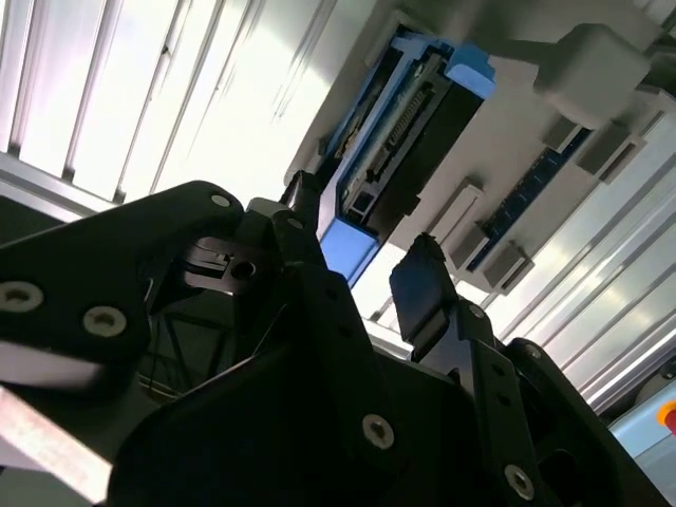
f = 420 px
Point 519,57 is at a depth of 19 cm.
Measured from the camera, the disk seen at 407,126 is 15 cm away.
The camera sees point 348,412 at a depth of 6 cm.
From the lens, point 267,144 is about 31 cm away.
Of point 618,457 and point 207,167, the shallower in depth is point 618,457.
